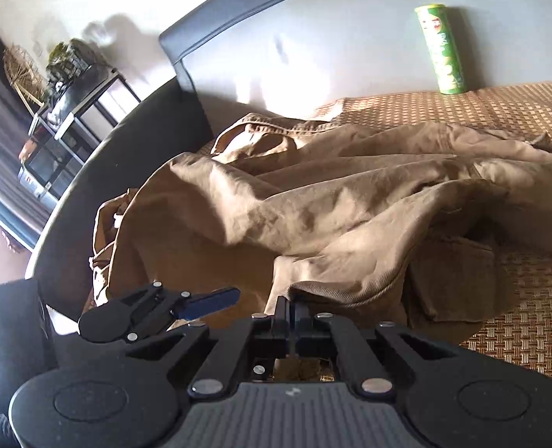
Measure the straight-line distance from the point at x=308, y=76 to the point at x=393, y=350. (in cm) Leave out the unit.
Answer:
77.2
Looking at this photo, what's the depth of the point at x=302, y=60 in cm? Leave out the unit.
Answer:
68.0
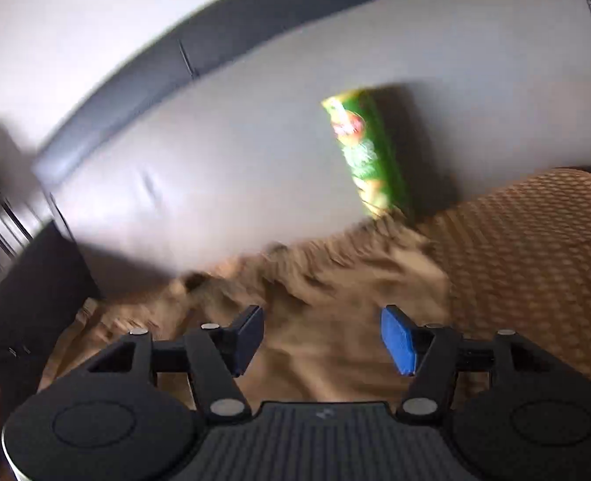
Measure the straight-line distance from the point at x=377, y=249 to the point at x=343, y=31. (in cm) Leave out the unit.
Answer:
31.3
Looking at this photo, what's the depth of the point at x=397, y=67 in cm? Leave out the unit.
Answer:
39.2
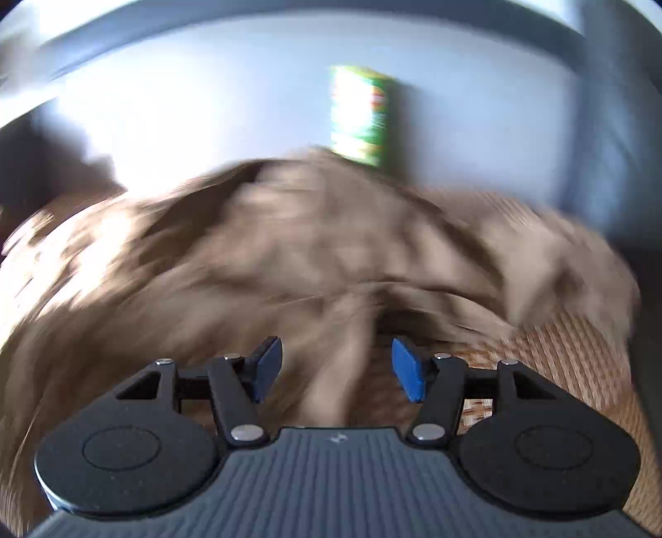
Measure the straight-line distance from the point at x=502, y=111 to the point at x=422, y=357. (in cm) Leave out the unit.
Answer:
61.7
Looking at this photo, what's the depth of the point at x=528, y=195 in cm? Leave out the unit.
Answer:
60.7
